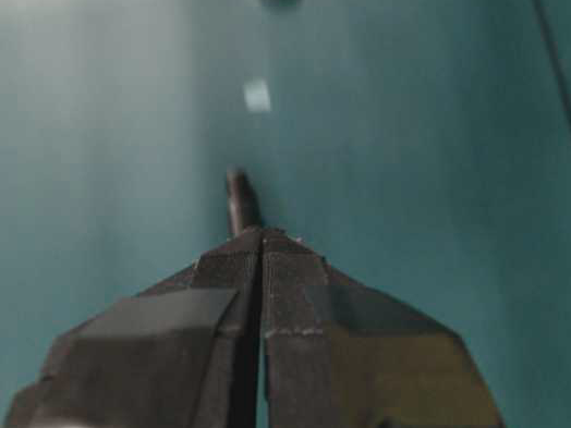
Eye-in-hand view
### At what distance from the camera does the point at column 295, row 24 appear?
a. 20 centimeters b. 38 centimeters c. 71 centimeters
b

### So how far is the point at column 295, row 24 from the point at column 199, row 215?
a. 5 centimeters b. 11 centimeters c. 1 centimeter d. 2 centimeters
b

### Give me the depth of the point at column 536, row 111.
a. 4 centimeters b. 8 centimeters c. 17 centimeters d. 36 centimeters
d

### Tell me if the point at column 292, row 11 is beyond 90 centimeters from the camera.
a. Yes b. No
b

### Camera distance of the point at column 488, row 327?
a. 8 centimeters b. 33 centimeters c. 16 centimeters d. 4 centimeters
b

### So how far away from us is the point at column 530, row 100 in this picture?
a. 55 centimeters b. 24 centimeters c. 16 centimeters d. 36 centimeters
d

### How far is the point at column 199, row 215 from where the picture was taken?
a. 74 centimeters b. 36 centimeters
b

### Work out how far the point at column 51, row 229 is from the camera's viewpoint.
a. 36 centimeters b. 8 centimeters c. 17 centimeters d. 74 centimeters
a

